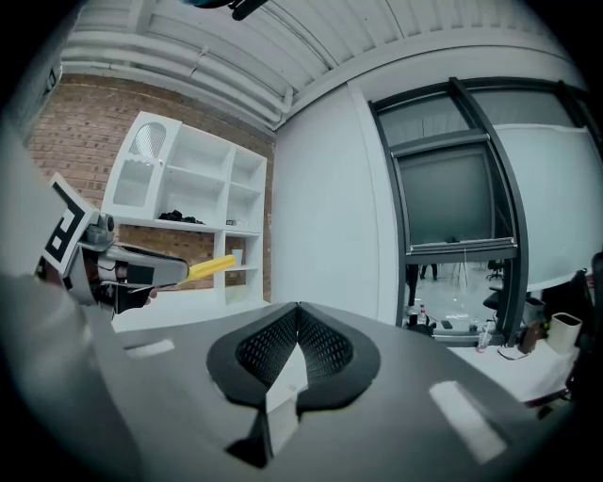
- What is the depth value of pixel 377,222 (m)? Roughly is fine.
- It's roughly 0.81 meters from the lens.
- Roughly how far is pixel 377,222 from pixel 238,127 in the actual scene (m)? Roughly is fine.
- Estimated: 1.68 meters.
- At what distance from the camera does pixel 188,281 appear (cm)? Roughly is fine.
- The camera is 89 centimeters from pixel 188,281.
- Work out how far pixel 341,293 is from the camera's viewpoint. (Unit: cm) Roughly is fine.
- That's 94 centimeters.
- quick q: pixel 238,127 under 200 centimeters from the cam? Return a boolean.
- True
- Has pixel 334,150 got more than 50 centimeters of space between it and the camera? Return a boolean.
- True
